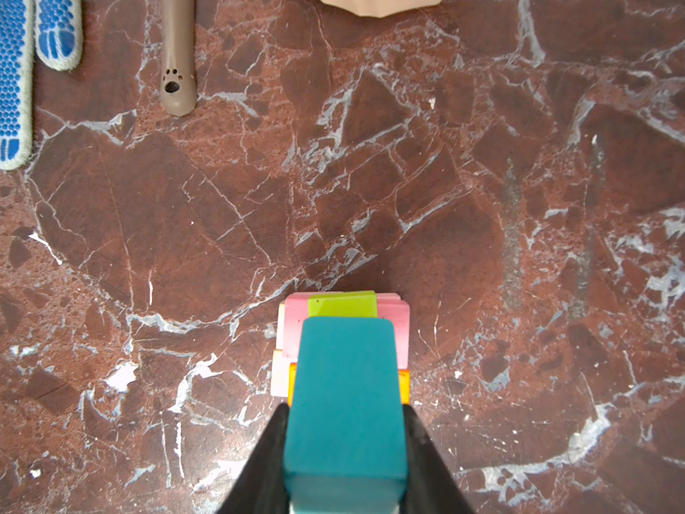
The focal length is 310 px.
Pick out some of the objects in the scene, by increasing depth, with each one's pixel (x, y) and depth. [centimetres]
- sticky note pad: [363, 304]; 13.4 cm
- sticky note pad: [390, 306]; 14.9 cm
- sticky note pad: [280, 384]; 17.8 cm

